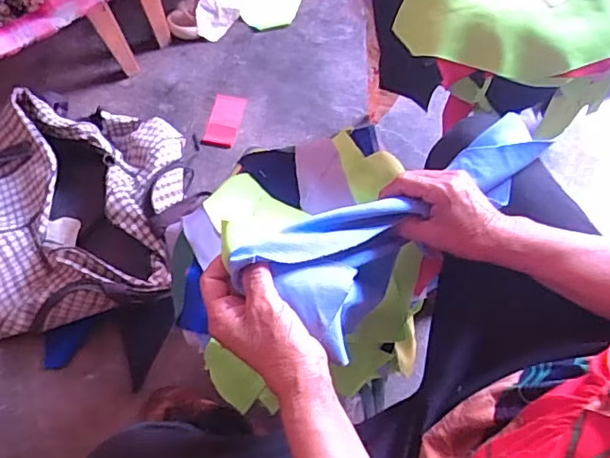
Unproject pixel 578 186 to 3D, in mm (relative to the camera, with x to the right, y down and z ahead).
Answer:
(525, -82, 1069)

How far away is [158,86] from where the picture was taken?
1.264 metres

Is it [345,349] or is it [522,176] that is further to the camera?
[522,176]

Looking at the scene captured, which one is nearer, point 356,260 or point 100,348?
point 356,260

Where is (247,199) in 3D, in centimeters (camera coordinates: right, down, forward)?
(-7.6, -3.8, 73.8)

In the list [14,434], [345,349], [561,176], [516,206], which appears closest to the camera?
[345,349]

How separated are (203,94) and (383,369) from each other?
0.798 meters

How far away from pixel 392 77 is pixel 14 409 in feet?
2.641

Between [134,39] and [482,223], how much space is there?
1041 millimetres

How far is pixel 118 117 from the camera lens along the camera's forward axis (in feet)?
3.789

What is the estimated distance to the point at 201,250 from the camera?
0.710m

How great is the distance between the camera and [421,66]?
26.09 inches

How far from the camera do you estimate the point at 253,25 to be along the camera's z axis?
1324 millimetres

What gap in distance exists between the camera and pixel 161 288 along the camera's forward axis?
37.32 inches

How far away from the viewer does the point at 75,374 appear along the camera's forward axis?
961 mm

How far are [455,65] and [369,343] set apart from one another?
0.341m

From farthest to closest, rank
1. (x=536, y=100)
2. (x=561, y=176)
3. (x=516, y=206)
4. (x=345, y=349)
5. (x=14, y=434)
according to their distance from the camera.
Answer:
(x=561, y=176) > (x=14, y=434) > (x=536, y=100) > (x=516, y=206) > (x=345, y=349)

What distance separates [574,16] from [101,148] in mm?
850

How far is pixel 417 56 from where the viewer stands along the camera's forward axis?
2.151 ft

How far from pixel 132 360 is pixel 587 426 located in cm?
79.7

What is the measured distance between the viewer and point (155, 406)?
0.877 m

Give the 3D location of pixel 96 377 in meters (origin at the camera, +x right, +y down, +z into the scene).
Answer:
(-0.352, 0.251, 0.956)

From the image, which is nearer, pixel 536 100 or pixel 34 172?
pixel 536 100
